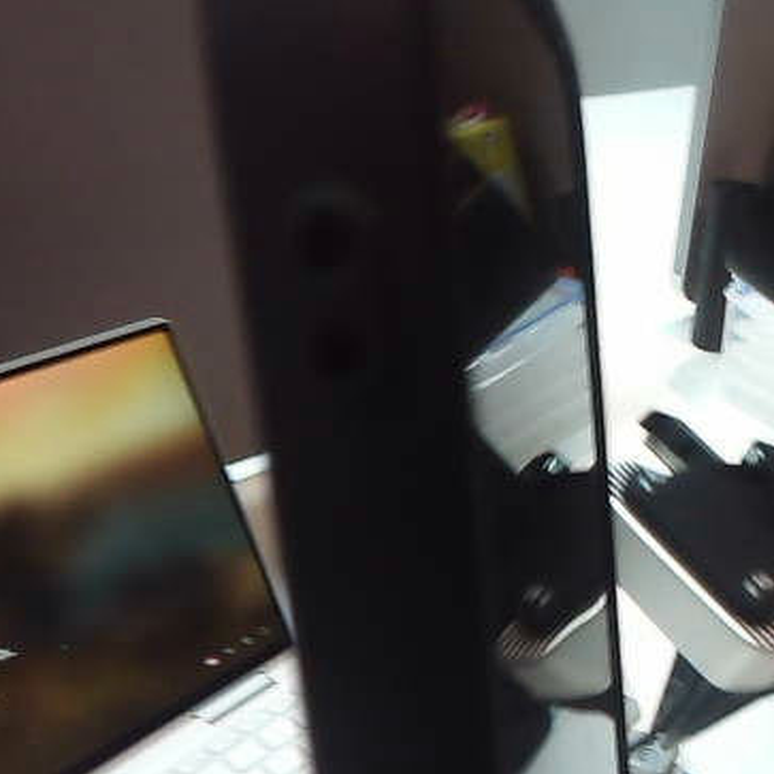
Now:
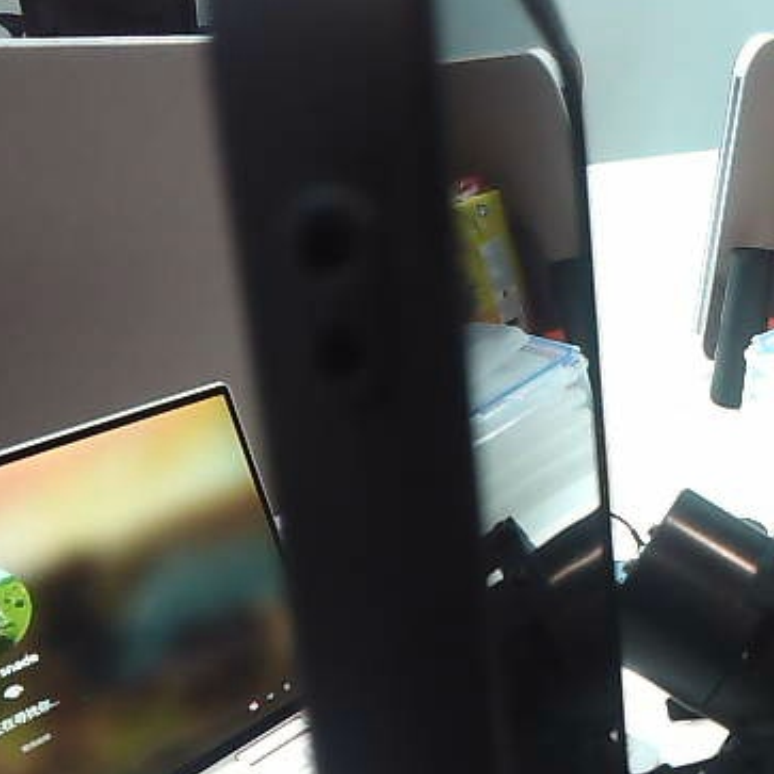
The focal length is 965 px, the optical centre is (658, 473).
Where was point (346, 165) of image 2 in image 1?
on the gripper
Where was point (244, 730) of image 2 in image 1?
[202, 685]
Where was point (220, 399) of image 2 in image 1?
[162, 337]
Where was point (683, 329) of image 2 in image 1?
[664, 272]
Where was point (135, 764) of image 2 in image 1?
[84, 722]
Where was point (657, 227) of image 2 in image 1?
[637, 166]
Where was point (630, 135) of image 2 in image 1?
[610, 75]
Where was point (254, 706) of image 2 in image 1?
[213, 661]
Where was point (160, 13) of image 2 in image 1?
out of view
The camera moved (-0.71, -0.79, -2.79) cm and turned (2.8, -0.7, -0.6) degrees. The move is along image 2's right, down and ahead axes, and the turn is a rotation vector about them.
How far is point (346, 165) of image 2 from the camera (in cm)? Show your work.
Same point in image 1: it moves with the camera, so can't triangulate
Depth ≈ 6.2 cm
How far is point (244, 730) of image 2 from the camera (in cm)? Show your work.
Same point in image 1: (202, 685)
Lens distortion: small
Without the rotation = (202, 685) rotated by (-2.8, 0.7, 0.6) degrees = (209, 729)
Parallax in x = 209 - 244 = -35 px
Pixels from centre = 209 - 658 = -449 px
Depth = (focal length · move right - pixels from centre · move ahead) / parallax = (965 · (-0.71) - (-449) · (-2.79)) / (-35) = (-685.15 - 1252.71) / (-35) = -1937.86 / (-35) = 55.4 cm
